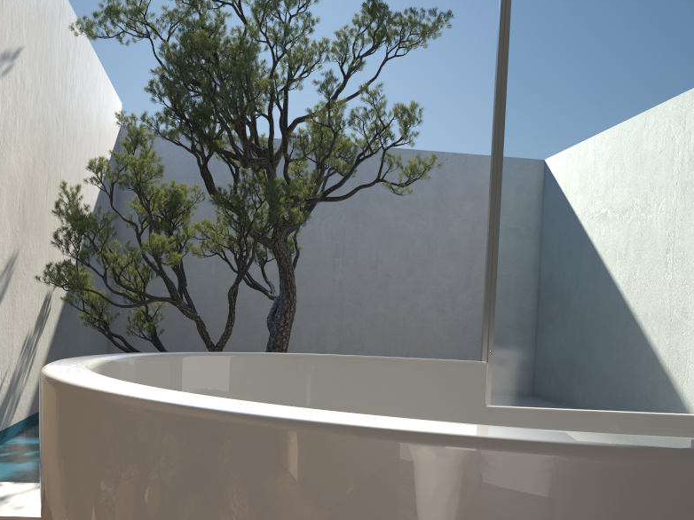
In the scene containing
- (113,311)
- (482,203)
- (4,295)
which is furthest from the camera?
(482,203)

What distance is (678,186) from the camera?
3180 millimetres

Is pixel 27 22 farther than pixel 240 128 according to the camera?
No

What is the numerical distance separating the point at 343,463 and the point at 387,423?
0.11ft

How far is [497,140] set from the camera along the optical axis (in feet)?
10.1

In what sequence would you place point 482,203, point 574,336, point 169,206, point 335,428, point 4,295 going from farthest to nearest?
point 482,203
point 169,206
point 4,295
point 574,336
point 335,428

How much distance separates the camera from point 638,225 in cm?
315

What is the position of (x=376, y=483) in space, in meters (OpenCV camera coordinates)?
(0.02, 0.12, 0.43)

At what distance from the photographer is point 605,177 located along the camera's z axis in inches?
124

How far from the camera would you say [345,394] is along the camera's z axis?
4.03 ft

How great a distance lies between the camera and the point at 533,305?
3061mm

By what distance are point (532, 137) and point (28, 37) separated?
3.26 metres

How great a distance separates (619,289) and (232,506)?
289 cm

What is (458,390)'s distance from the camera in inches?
50.2

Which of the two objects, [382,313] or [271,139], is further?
[382,313]

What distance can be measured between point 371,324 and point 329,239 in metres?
1.07

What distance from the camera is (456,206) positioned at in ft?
30.0

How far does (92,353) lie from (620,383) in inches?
224

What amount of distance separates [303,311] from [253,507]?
8.36m

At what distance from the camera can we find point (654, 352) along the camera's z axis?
3.12 m

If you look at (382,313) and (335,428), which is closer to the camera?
(335,428)

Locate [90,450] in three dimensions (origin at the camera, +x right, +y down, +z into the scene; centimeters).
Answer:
(-18, 14, 55)

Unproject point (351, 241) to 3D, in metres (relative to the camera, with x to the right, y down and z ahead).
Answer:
(0.05, -0.20, 8.93)
